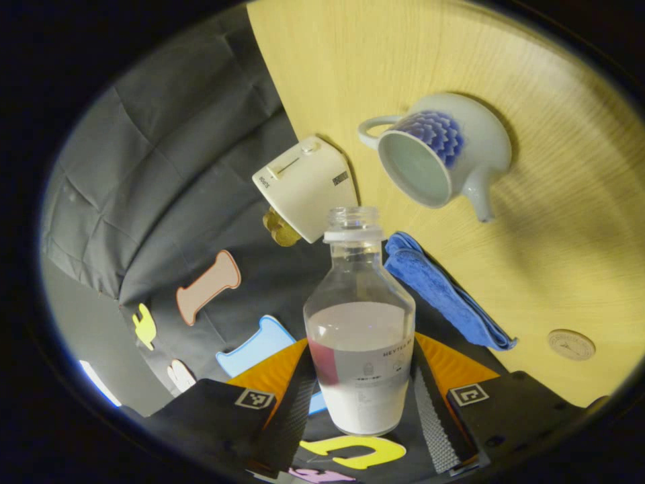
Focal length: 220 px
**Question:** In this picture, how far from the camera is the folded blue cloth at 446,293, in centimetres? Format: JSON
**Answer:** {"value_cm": 38.1}

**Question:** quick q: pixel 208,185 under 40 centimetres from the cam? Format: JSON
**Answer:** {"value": false}

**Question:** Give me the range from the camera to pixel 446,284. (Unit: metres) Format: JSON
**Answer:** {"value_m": 0.370}

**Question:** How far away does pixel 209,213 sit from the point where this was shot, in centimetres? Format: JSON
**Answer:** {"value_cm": 66.2}

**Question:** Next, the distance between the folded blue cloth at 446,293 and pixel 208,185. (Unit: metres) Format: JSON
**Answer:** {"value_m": 0.787}

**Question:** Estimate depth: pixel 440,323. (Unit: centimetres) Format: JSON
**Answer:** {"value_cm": 46.2}

